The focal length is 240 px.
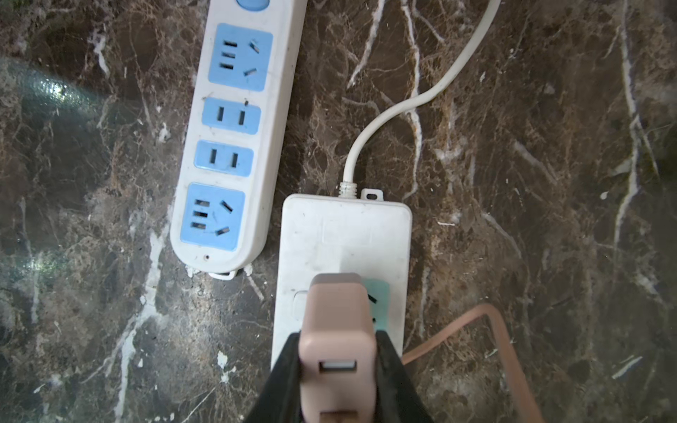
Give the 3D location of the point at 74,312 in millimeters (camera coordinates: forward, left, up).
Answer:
(167, 186, -67)

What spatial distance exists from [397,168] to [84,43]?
23.8cm

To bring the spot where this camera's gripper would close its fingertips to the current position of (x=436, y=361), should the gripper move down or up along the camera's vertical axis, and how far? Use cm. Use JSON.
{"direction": "down", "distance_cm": 5.1}

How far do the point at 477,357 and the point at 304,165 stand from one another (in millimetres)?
181

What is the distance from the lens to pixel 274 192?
162 mm

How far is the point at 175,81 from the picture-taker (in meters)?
0.168

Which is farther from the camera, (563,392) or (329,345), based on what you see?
(563,392)

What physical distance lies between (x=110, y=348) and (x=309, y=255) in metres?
0.166

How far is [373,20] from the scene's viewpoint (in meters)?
0.170

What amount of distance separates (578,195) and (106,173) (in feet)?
1.119

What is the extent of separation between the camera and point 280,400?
6.2 centimetres

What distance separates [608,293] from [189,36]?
1.147 feet

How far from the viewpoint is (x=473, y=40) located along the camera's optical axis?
17.2 centimetres

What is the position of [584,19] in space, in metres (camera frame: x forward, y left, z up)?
(0.173, -0.182, 0.131)

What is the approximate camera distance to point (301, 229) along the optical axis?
0.127m

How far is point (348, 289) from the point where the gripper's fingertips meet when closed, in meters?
0.020

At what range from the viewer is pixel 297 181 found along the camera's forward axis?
0.555 feet

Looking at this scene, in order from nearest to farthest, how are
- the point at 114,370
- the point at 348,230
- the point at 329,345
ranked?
the point at 329,345 < the point at 348,230 < the point at 114,370

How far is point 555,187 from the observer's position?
173 mm

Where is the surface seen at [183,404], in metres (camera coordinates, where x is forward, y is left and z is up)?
(0.168, 0.109, -0.129)

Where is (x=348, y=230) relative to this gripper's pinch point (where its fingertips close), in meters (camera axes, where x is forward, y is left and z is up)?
(0.032, -0.005, 0.040)

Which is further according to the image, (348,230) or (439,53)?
(439,53)

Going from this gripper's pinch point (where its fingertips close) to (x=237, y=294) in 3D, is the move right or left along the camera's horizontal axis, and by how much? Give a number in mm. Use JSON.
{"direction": "left", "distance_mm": 71}

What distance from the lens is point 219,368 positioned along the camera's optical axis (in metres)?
0.168

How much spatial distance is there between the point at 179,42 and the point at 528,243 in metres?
0.285

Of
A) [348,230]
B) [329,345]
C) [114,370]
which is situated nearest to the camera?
[329,345]
